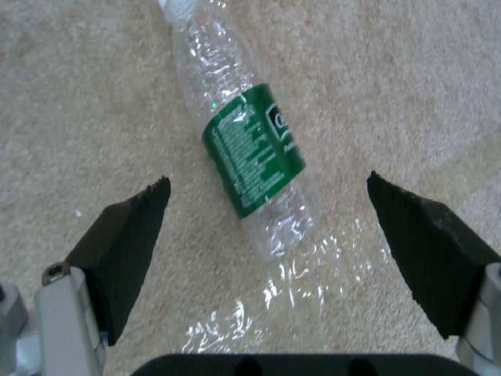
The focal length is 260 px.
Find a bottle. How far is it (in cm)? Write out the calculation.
Pixel: (246, 151)
Endpoints: (201, 136), (274, 102)
Apparent size = √((274 − 201)² + (136 − 102)²) = 81 px
Real size ≈ 5.6 cm
Depth = focal length × real size ÷ apparent size = 260 × 5.6 ÷ 81 = 18.0 cm
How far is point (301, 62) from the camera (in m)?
0.260
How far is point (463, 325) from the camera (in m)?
0.078
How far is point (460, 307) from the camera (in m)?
0.077
